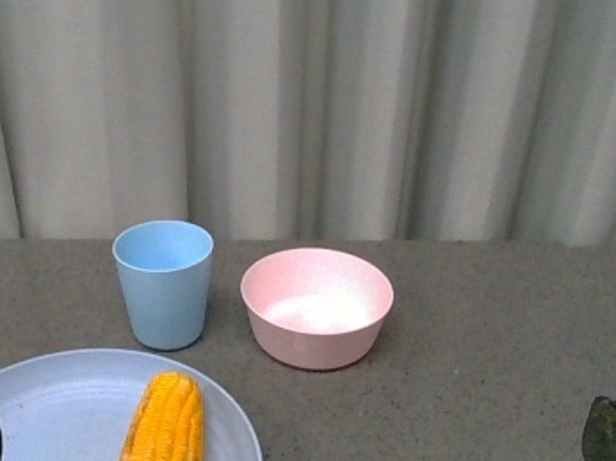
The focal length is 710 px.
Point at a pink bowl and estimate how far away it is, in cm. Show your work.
Pixel: (319, 301)
Endpoints: (248, 308), (390, 308)
Size in the image = 390 − 248 = 142 px
True size ≈ 11.4 cm
Distance = focal length × true size ÷ size in the image = 710 × 11.4 ÷ 142 = 57.0 cm
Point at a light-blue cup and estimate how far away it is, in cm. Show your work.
Pixel: (161, 255)
Endpoints: (121, 285), (209, 285)
Size in the image = 209 − 121 = 88 px
True size ≈ 6.6 cm
Distance = focal length × true size ÷ size in the image = 710 × 6.6 ÷ 88 = 53.2 cm
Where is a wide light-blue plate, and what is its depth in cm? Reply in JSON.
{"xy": [66, 406], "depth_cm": 50.0}
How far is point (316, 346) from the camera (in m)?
0.52
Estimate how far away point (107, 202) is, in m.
0.71
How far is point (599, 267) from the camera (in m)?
0.68
